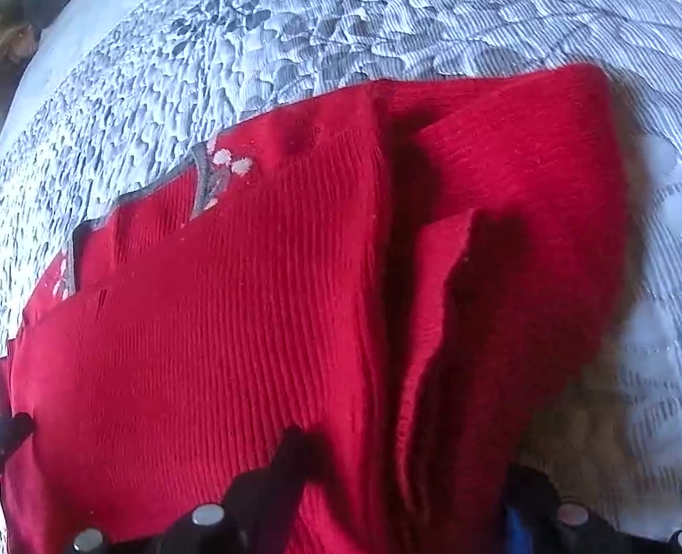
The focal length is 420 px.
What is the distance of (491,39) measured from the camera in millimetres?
156

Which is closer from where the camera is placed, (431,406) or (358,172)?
(431,406)

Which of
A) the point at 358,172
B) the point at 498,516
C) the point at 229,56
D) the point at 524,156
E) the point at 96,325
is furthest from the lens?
the point at 229,56

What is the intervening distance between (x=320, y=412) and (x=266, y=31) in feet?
0.899

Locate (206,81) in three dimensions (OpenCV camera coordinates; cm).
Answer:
(-10.8, -15.5, 29.2)

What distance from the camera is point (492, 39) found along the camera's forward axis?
0.156 meters

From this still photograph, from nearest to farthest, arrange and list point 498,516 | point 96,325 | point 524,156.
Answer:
point 498,516
point 524,156
point 96,325

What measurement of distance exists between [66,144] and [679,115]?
57.4cm

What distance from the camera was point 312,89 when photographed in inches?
8.44

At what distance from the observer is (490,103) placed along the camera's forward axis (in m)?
0.126

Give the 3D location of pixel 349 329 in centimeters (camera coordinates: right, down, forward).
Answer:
(0.2, 1.4, 11.6)

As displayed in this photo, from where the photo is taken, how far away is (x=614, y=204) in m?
0.102

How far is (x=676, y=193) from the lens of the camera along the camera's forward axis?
98 mm

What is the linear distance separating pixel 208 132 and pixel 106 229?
0.330ft

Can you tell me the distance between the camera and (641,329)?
95mm

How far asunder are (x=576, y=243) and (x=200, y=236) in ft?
0.499

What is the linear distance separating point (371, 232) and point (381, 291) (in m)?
0.019

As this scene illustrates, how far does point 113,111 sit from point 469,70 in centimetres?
38.4

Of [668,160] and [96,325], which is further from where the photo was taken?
[96,325]

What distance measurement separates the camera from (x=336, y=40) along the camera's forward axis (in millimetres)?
222

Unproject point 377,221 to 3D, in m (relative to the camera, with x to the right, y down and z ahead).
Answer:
(0.011, -0.017, 0.125)

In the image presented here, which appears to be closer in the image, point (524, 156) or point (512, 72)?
point (524, 156)

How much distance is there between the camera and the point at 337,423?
113 mm
